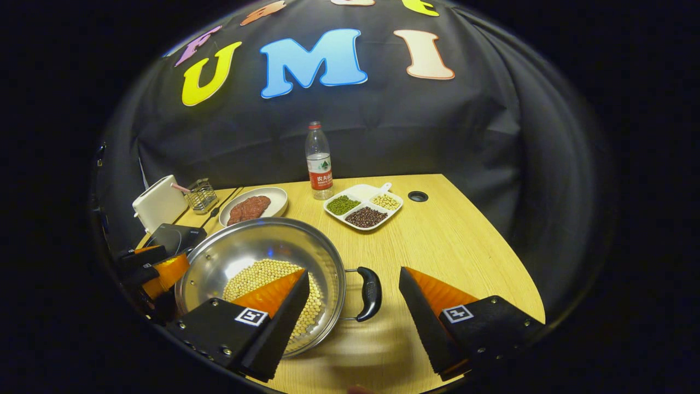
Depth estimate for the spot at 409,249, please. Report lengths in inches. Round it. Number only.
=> 11
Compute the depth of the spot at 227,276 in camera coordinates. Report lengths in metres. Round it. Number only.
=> 0.22
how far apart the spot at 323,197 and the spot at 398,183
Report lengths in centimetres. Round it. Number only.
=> 22
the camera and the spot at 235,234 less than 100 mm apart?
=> no
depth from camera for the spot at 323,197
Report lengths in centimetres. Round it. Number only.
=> 47
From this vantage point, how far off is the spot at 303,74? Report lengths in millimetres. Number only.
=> 388
